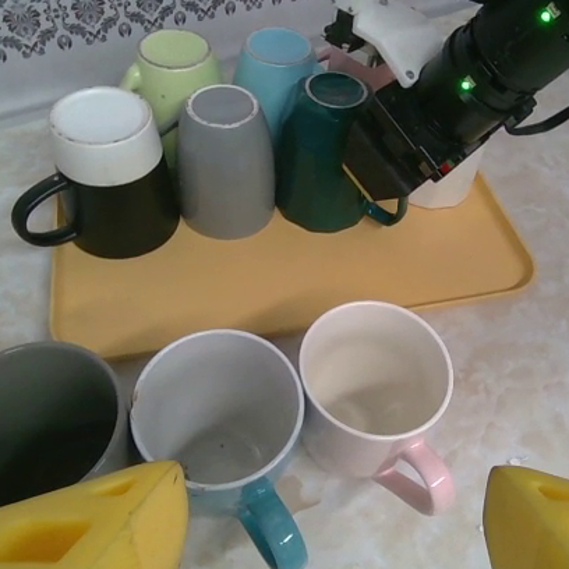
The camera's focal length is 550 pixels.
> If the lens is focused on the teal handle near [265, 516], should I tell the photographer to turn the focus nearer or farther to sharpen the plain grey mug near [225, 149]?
farther
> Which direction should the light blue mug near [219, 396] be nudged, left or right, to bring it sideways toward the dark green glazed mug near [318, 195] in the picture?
right
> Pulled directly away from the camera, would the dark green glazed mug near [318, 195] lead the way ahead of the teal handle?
yes
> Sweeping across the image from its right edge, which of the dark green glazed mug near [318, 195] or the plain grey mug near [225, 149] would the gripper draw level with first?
the dark green glazed mug
